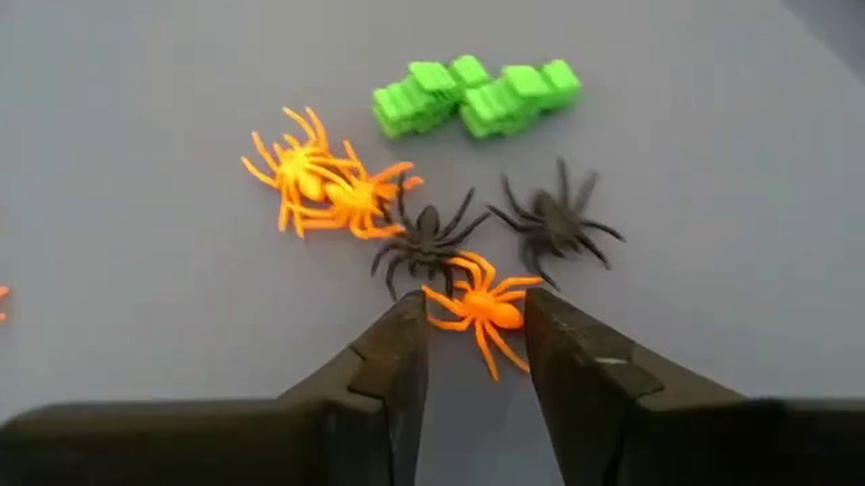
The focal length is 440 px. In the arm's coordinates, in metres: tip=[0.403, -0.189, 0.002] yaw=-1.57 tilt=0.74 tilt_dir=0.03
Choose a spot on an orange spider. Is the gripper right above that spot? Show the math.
Orange spider: pixel (476, 304)
Where the gripper would land: (472, 316)
Offset right in the image ≈ 0.001 m
Offset up in the image ≈ 0.003 m
Image right, in the arm's axes = (cos(yaw), sin(yaw)) = (cos(-1.57), sin(-1.57)) = (0.001, -1.000)
Image up, in the arm's axes = (-sin(yaw), cos(yaw)) = (1.000, 0.001)
Move = offset right × image right + offset up × image up = 0.001 × (0.001, -1.000) + 0.003 × (1.000, 0.001) = (0.003, -0.001) m
New position = tip + move = (0.403, -0.189) + (0.003, -0.001) = (0.406, -0.190) m
Length of the move = √(0.003² + (-0.001)²) = 0.003 m
Lined up (within 0.02 m)? 0.003 < 0.02, so yes
